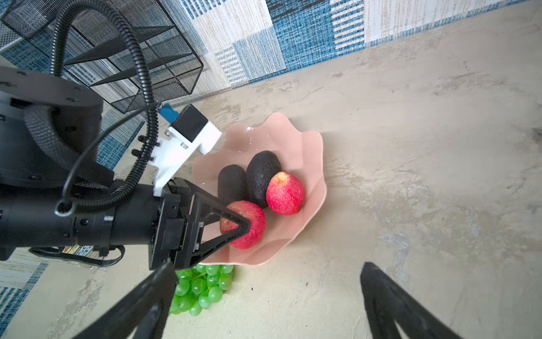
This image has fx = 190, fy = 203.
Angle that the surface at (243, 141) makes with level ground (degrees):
51 deg
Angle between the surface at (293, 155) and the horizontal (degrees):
43 deg
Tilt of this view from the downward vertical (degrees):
41 deg
